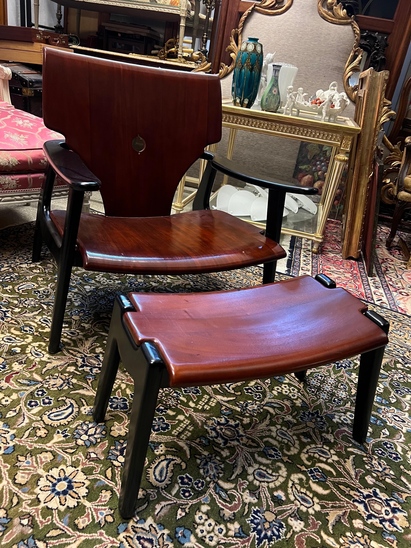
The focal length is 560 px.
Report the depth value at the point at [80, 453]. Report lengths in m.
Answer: 1.336
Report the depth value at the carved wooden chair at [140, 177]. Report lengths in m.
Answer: 1.773
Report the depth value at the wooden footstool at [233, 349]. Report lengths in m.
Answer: 1.232
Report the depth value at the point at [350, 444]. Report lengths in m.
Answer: 1.476
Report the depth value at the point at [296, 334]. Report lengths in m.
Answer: 1.303
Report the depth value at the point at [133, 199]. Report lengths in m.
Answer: 1.791
